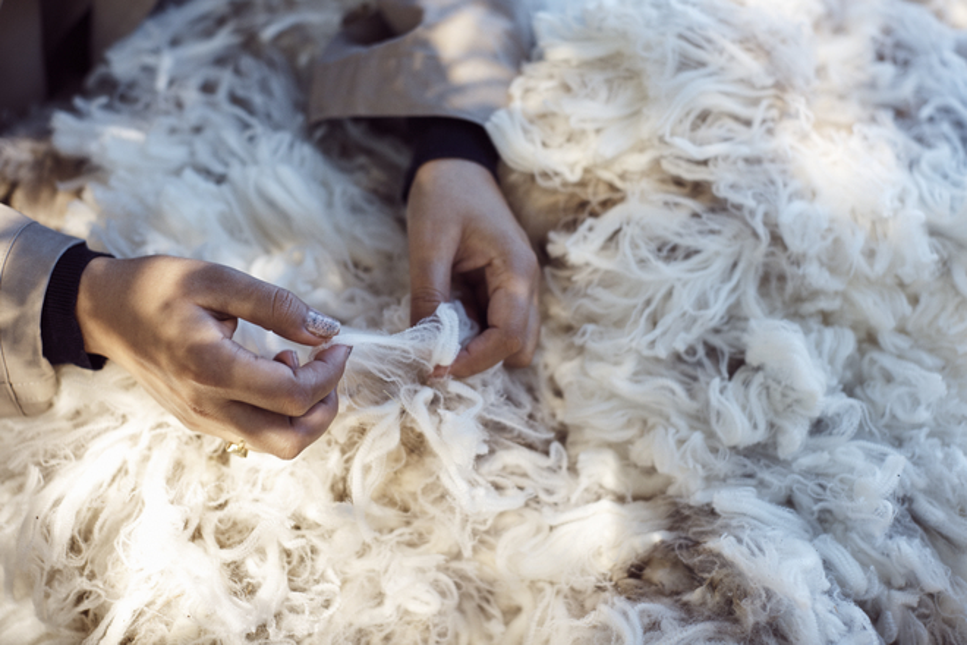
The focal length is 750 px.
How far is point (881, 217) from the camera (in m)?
0.409
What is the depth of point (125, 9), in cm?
54.5
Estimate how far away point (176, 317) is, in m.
0.342
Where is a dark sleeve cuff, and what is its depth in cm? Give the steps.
Pixel: (65, 312)
Opposite edges: (65, 362), (71, 247)
Span in pixels = sqrt((71 - 65)**2 + (362 - 247)**2) = 115 px
True span ~ 5.8 cm
Distance = focal length * true span / span in pixels = 750 * 5.8 / 115 = 37.8 cm
